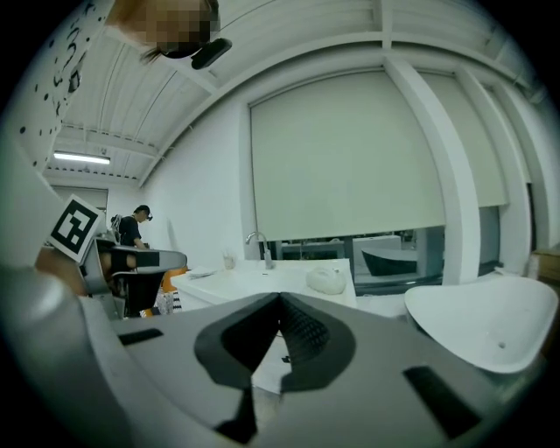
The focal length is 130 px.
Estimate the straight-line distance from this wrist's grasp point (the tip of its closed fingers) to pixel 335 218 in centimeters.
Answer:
90.2

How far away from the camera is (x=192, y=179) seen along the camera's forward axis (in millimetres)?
1357

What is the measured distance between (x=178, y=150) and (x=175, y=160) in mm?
181

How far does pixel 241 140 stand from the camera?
43.43 inches

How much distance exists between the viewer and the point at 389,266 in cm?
119.6

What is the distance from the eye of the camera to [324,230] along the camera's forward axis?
0.946m

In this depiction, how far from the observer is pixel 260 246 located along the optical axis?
1.239m

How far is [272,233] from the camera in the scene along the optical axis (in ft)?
3.681

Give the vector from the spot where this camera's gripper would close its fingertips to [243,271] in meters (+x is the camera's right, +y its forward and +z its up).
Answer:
(-0.268, 0.796, -0.273)

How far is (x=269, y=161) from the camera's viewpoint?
1124mm

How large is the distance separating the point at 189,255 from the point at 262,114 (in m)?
1.830

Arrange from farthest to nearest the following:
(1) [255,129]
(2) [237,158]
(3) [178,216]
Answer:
(3) [178,216] → (1) [255,129] → (2) [237,158]

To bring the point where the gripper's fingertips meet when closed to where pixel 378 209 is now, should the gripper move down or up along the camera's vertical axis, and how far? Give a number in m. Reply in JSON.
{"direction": "up", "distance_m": 0.168}

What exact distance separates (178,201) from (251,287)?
1.653 metres

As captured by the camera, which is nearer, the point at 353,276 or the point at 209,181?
the point at 353,276

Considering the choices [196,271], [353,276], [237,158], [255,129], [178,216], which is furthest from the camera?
[178,216]

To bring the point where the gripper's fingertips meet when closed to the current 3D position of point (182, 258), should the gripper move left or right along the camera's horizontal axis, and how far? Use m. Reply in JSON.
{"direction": "left", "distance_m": 0.143}

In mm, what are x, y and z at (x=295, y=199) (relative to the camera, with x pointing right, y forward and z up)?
(106, 1033, 217)

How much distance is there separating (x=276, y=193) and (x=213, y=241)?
757 millimetres

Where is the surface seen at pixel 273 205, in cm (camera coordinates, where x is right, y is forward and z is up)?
(-7.3, 111.5, 18.0)

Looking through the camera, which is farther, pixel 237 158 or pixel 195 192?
pixel 195 192

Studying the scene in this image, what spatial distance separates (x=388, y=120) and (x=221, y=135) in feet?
5.072

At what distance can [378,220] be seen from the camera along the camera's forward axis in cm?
79.0

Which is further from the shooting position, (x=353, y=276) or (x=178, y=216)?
(x=178, y=216)

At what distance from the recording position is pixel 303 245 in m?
1.612

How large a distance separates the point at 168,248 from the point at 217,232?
134.2 cm

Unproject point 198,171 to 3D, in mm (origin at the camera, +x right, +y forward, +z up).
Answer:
(-966, 1313, 628)
